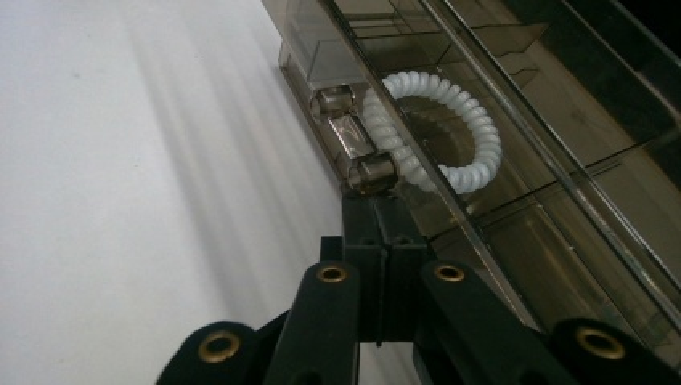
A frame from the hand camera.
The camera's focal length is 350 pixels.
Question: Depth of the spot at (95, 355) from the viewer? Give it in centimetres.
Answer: 12.8

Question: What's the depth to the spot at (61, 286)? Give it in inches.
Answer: 5.3

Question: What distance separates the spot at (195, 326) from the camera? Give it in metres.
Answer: 0.143

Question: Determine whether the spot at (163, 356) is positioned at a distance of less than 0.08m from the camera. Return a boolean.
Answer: false

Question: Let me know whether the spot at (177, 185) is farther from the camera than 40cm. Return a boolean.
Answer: false

